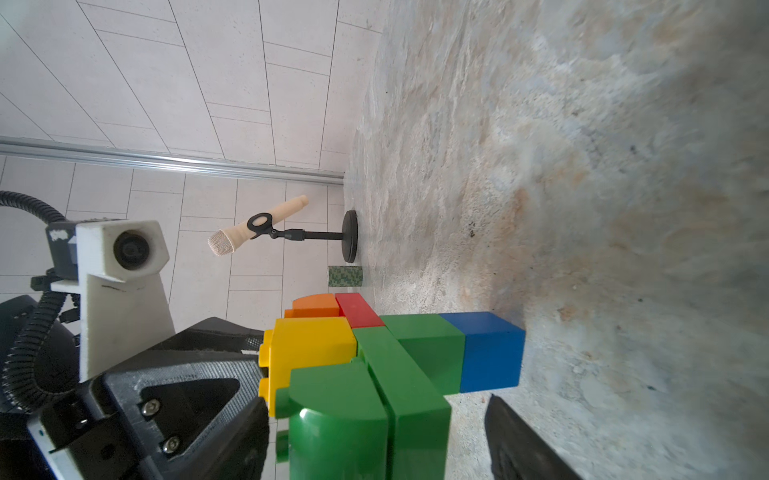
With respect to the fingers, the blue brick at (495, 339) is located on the right.
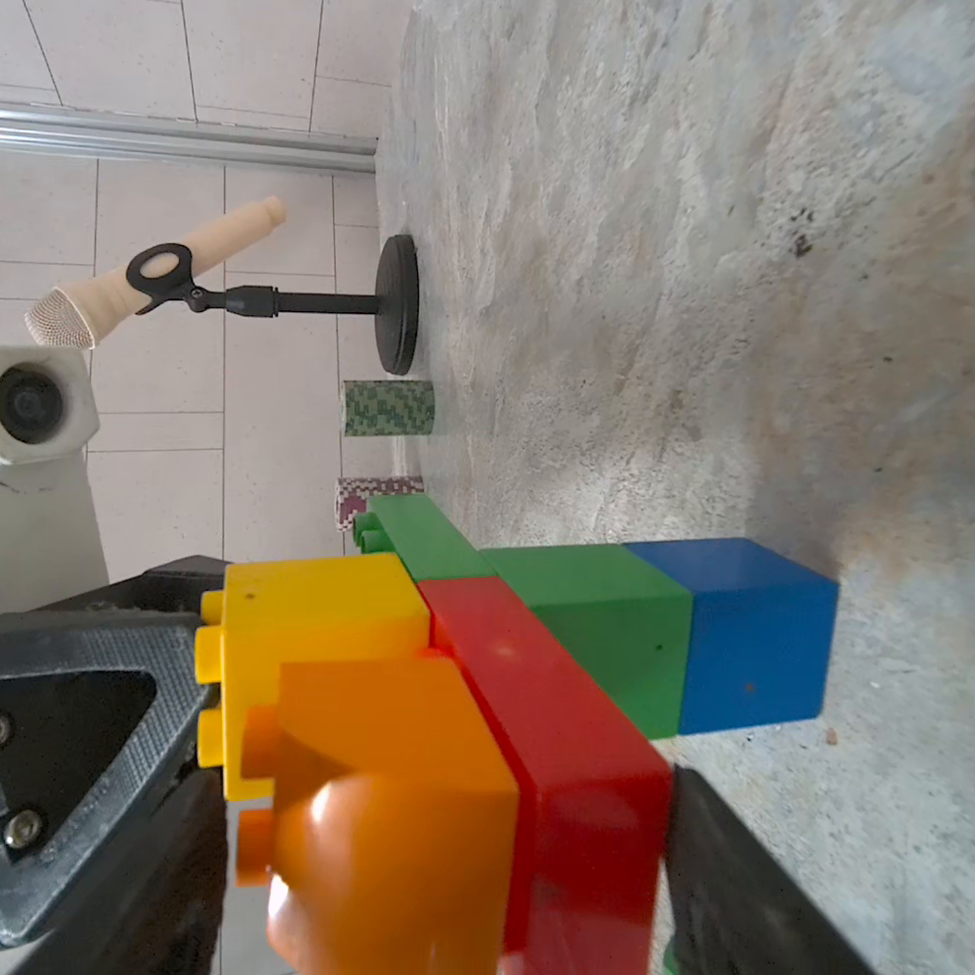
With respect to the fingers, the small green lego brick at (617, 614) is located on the right.
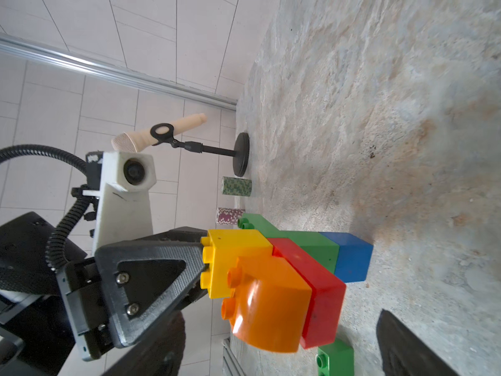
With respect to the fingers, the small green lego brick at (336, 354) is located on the right.
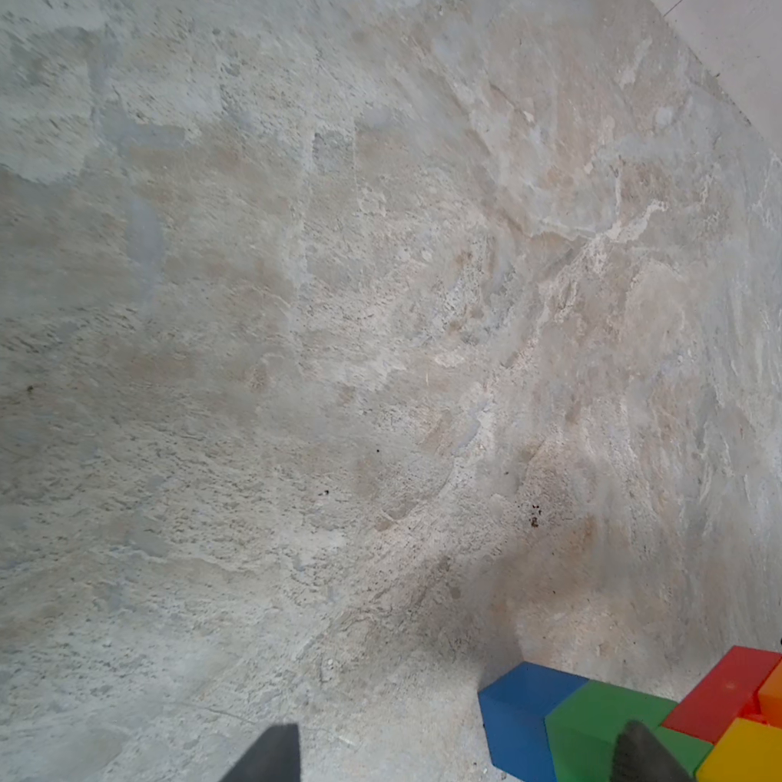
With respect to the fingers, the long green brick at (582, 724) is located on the right.
